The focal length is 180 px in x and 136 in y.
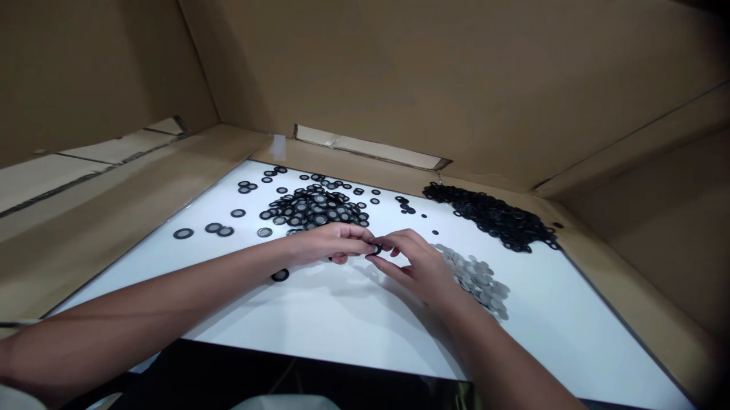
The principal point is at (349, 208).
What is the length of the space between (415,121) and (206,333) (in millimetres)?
649

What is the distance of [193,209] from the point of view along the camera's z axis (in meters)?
0.321

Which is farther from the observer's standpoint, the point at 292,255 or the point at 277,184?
the point at 277,184

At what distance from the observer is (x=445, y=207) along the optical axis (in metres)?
0.479

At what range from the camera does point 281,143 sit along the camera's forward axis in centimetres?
52.1

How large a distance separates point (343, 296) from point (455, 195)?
0.438 meters

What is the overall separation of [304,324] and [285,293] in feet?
0.182

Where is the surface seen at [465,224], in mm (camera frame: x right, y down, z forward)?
(287, 52, 443)

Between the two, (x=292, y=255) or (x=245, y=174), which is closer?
(x=292, y=255)

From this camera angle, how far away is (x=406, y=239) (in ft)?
0.691

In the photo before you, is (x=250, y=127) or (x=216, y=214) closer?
(x=216, y=214)

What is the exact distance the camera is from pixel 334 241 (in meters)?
0.218

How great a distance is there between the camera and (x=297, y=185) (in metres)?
0.420

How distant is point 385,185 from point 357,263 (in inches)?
11.60

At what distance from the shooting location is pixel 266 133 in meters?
0.554

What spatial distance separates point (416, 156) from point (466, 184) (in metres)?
0.212

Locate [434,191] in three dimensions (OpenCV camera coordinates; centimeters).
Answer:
(24.0, -6.3, 50.8)

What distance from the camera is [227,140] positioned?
478 mm

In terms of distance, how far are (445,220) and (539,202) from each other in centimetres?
46.0

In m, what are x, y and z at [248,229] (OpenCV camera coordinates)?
(-0.174, 0.049, 0.312)

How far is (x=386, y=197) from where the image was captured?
455 mm

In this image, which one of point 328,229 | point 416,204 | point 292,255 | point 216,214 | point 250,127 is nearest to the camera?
point 292,255

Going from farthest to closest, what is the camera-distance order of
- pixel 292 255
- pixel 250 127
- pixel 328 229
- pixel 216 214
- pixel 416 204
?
pixel 250 127, pixel 416 204, pixel 216 214, pixel 328 229, pixel 292 255
